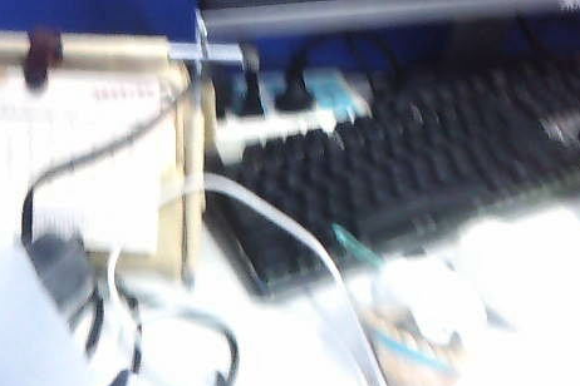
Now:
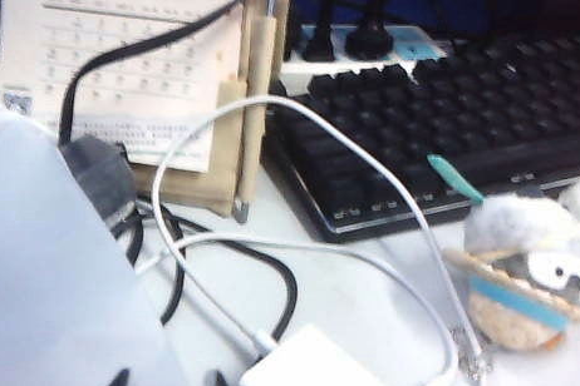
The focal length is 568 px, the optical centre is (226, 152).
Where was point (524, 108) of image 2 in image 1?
[426, 160]
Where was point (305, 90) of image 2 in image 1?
[240, 157]
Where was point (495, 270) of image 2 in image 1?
[392, 328]
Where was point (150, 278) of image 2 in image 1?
[110, 353]
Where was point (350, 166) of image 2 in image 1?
[279, 232]
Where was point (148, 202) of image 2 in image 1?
[105, 282]
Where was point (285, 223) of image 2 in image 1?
[227, 286]
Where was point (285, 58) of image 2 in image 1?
[221, 122]
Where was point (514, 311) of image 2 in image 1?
[409, 360]
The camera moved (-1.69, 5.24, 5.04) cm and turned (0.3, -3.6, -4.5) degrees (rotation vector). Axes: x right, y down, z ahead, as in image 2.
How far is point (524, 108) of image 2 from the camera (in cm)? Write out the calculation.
In image 1: (426, 160)
Lens distortion: small
With the camera's turn undone = (426, 160) rotated by (-0.3, 3.6, 4.5) degrees = (466, 181)
Parallax in y = 181 - 108 = 73 px
Pixels from centre = 181 - 152 = 29 px
Depth = (focal length * move down - pixels from centre * move ahead) / parallax = (568 * 5.24 - 29 * 5.04) / 73 = (2976.32 - 146.16) / 73 = 2830.16 / 73 = 38.8 cm
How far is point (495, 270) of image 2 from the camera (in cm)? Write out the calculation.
In image 1: (392, 328)
Lens distortion: small
With the camera's turn undone = (392, 328) rotated by (-0.3, 3.6, 4.5) degrees = (417, 349)
Parallax in y = 349 - 270 = 79 px
Pixels from centre = 349 - 152 = 197 px
Depth = (focal length * move down - pixels from centre * move ahead) / parallax = (568 * 5.24 - 197 * 5.04) / 79 = (2976.32 - 992.88) / 79 = 1983.44 / 79 = 25.1 cm
